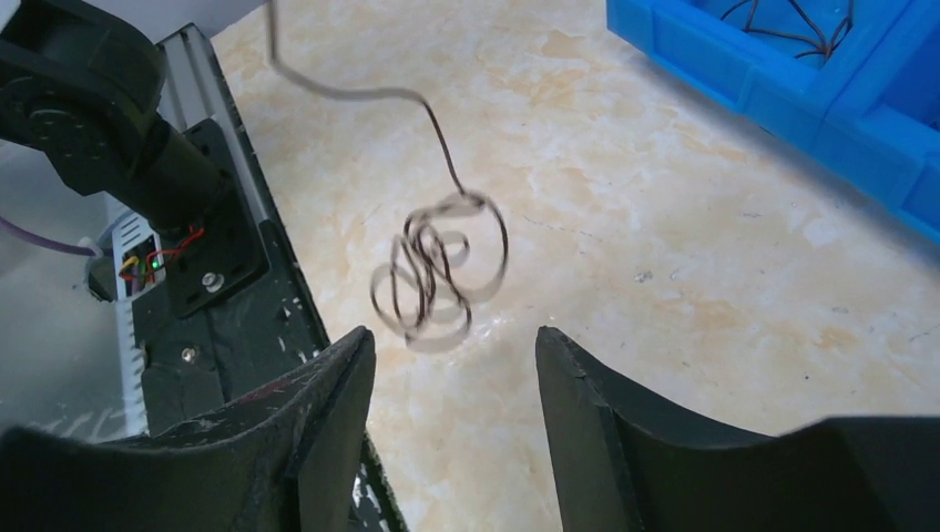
Prompt: Relative to my gripper, is the blue bin at (850,105) on the left or the right? Answer in a sentence.
Response: Relative to the end effector, the blue bin at (850,105) falls on the right.

Prompt: Please tell me the depth of the blue bin at (850,105) as seen from the camera. Answer in a sentence.
Response: In this image, the depth of the blue bin at (850,105) is roughly 19.6 centimetres.

